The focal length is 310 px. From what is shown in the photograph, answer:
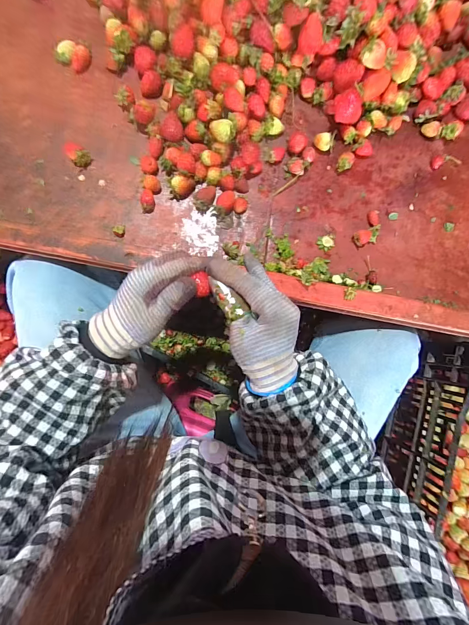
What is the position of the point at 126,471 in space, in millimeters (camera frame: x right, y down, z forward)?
(-86, 125, 244)

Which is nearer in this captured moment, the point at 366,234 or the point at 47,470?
the point at 47,470

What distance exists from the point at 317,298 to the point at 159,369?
1.882ft

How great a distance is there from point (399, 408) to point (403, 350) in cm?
22.2

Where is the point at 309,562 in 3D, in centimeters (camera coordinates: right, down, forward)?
(5.2, 17.5, 21.7)

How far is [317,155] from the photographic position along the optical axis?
1.468ft

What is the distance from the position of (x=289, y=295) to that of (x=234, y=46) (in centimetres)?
34.7

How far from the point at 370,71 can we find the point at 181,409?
61.9 centimetres

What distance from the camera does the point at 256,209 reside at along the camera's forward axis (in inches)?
17.28

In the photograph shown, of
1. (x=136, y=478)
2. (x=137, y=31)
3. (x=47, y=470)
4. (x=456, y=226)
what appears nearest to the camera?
(x=136, y=478)

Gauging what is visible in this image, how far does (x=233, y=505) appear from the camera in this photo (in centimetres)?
24.8

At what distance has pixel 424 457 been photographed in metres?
0.51

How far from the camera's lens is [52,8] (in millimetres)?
426

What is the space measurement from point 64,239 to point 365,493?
455 millimetres

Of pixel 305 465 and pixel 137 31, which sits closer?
pixel 305 465

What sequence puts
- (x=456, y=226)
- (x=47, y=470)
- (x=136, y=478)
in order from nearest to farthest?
(x=136, y=478) < (x=47, y=470) < (x=456, y=226)

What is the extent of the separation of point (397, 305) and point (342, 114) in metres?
0.27

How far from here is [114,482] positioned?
0.23 meters

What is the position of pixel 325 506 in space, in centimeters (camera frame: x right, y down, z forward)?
(8.1, 17.1, 27.3)

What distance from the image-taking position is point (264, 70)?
42.8 cm

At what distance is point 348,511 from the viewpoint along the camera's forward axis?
1.001ft

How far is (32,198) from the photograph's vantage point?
416 millimetres
